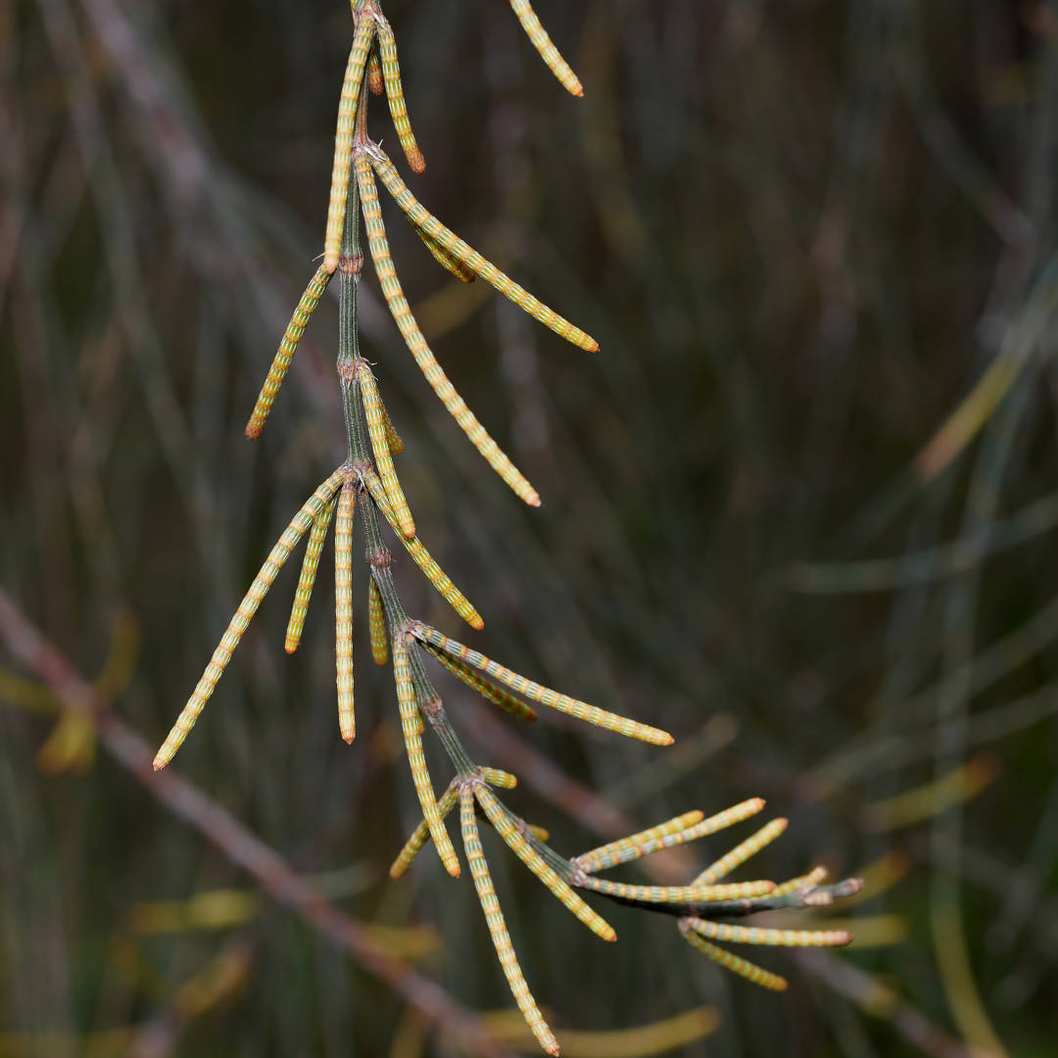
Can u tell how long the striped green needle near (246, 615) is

It's 0.038 m long.

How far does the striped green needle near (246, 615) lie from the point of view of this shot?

Looks like 0.197 m.

